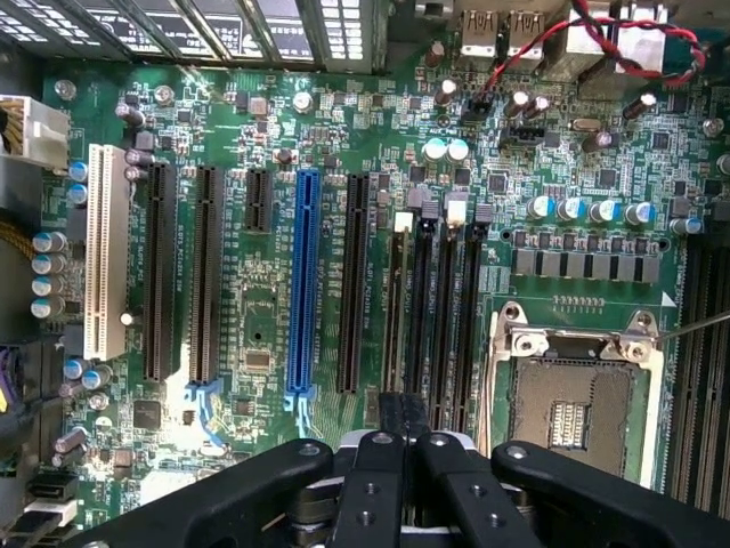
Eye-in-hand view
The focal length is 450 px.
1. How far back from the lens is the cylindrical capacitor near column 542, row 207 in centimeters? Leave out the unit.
18.0
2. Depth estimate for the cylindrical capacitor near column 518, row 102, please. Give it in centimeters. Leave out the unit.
17.3
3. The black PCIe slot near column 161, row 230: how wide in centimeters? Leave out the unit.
1.1
